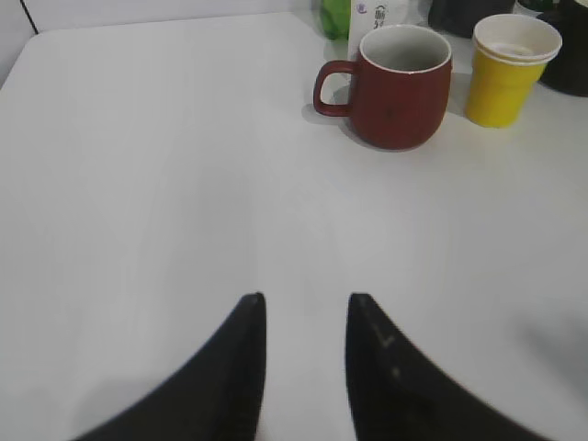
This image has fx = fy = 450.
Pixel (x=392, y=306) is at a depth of 31 centimetres.
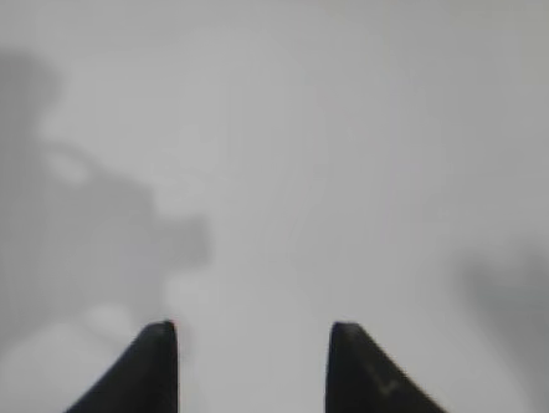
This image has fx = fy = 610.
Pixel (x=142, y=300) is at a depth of 28 centimetres.
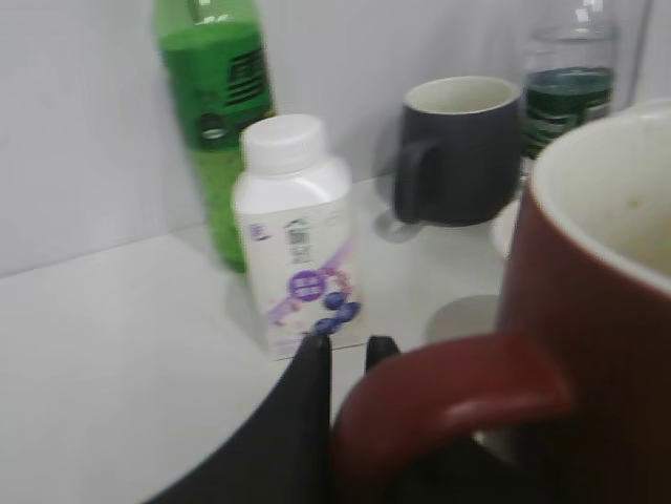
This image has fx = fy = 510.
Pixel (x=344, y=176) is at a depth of 25 centimetres.
